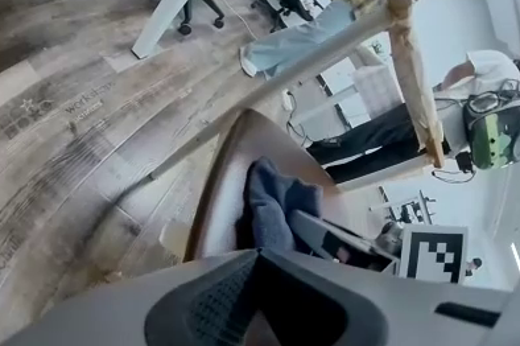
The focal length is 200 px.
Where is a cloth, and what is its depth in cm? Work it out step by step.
Position in the image: (276, 196)
Edges: (248, 203), (320, 203)
Size in pixels = 320 - 248 = 72 px
True size ≈ 8.5 cm
Distance = focal length · true size / size in pixels = 200 · 8.5 / 72 = 23.6 cm
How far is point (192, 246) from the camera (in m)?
0.165
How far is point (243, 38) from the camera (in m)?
1.440
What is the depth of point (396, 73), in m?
0.289
